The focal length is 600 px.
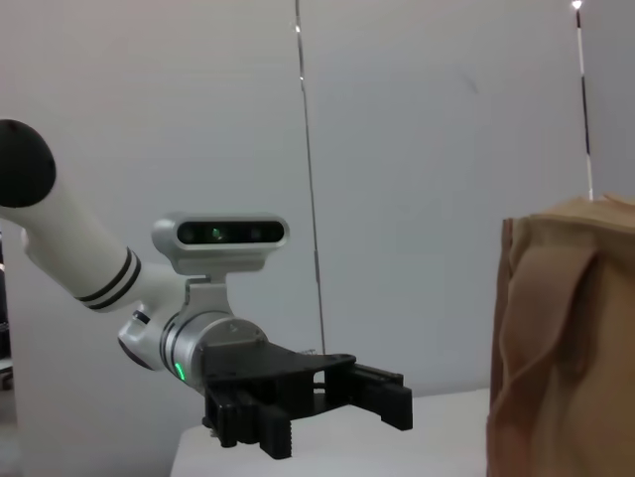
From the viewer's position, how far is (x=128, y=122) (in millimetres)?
755

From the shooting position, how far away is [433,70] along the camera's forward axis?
2.645 ft

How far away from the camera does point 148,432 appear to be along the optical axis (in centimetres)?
76.6

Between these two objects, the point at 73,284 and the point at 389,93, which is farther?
the point at 389,93

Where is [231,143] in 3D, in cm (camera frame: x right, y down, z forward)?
(-11.9, -12.3, 77.0)

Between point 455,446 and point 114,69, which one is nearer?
point 455,446

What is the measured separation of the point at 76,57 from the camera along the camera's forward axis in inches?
29.42

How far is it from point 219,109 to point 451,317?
41.2cm

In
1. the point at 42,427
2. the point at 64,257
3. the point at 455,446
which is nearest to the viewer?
the point at 64,257

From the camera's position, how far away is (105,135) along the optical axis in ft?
2.46

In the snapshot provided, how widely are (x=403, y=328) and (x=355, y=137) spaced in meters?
0.26

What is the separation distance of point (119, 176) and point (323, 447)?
0.41m

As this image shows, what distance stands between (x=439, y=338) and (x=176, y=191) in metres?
0.40

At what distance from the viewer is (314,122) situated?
784mm

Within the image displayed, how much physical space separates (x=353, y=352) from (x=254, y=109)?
1.124 feet

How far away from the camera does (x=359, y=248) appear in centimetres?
79.6

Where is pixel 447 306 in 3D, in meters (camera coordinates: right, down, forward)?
(0.167, 0.090, 0.815)

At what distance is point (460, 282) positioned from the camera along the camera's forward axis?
816 millimetres

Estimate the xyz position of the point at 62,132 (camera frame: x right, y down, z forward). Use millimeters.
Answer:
(-322, -131, 744)

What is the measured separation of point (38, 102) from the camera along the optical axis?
29.18 inches

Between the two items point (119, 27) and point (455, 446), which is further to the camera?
point (119, 27)

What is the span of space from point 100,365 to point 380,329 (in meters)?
0.36

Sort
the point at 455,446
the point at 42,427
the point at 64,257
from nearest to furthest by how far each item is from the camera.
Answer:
the point at 64,257 → the point at 455,446 → the point at 42,427
